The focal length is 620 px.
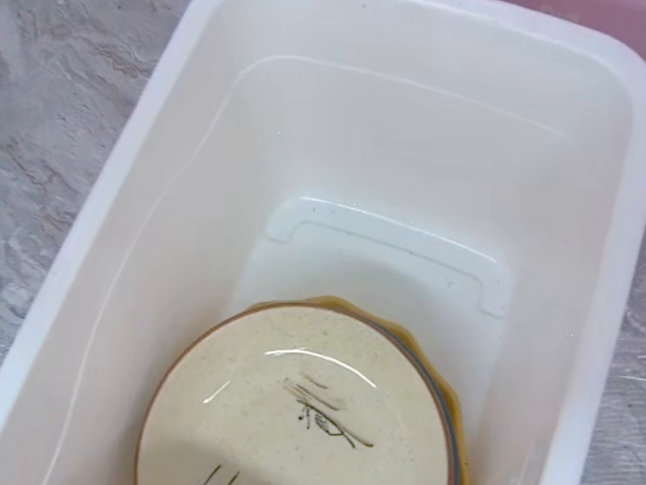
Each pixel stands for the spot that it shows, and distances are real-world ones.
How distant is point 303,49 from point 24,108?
30.4cm

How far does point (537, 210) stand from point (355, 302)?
13.2 cm

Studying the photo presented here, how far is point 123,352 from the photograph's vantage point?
325 mm

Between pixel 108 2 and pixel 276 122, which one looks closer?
pixel 276 122

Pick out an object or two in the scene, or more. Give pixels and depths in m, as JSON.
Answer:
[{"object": "cream plate", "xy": [289, 466], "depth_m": 0.355}, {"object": "plastic bin", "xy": [106, 304], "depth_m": 0.302}]

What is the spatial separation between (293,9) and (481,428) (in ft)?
0.844

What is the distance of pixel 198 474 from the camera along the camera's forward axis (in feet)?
1.161

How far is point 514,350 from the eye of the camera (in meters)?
0.406

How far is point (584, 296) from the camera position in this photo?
0.885 feet

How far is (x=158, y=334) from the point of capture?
1.172ft

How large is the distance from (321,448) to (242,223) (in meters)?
0.157

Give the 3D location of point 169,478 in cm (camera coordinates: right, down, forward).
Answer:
(-9.0, 12.9, 34.5)

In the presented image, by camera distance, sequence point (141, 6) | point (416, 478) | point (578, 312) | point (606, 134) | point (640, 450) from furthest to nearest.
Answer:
point (141, 6) > point (640, 450) > point (416, 478) > point (606, 134) > point (578, 312)

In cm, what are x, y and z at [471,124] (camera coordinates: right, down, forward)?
(8.2, -5.8, 36.7)

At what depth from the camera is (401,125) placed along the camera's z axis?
391mm

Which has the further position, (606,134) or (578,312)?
(606,134)

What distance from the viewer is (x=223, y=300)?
440mm

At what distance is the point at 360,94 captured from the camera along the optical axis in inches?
15.01
